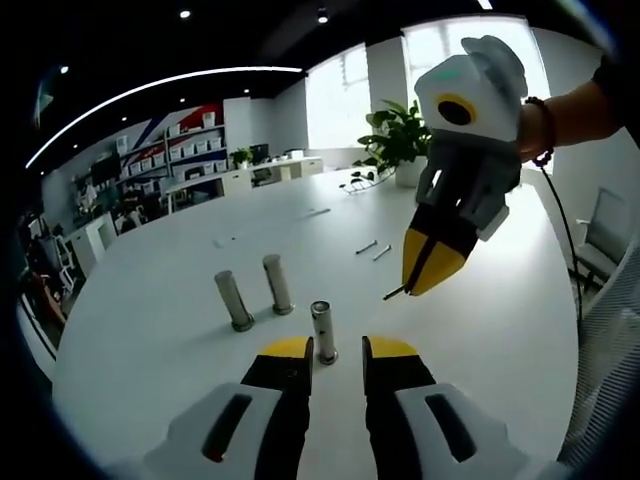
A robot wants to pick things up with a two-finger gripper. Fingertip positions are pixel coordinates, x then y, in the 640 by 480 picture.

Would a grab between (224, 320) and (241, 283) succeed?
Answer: Yes

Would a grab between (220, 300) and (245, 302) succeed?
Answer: Yes

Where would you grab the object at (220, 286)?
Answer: [[215, 307], [251, 293]]

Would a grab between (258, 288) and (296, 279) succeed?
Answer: Yes

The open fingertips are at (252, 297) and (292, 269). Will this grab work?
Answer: Yes

